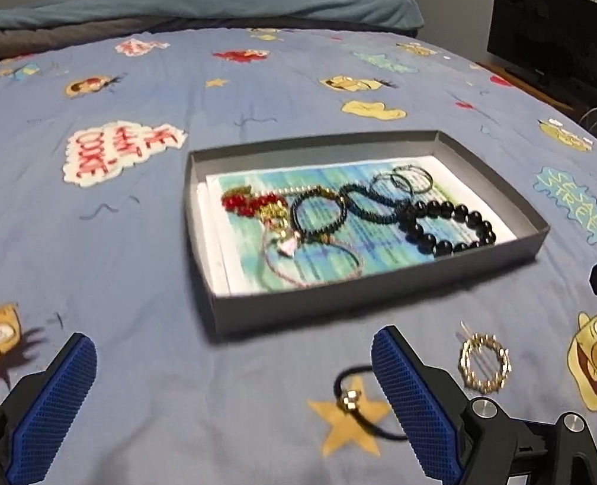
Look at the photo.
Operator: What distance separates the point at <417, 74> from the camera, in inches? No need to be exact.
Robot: 29 in.
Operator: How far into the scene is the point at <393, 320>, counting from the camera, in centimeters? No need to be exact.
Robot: 23 cm.
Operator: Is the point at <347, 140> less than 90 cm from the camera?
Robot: Yes.
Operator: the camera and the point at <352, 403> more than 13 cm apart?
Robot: Yes.
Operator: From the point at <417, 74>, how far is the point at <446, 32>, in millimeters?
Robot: 1557 mm.
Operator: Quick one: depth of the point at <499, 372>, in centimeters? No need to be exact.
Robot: 21 cm.
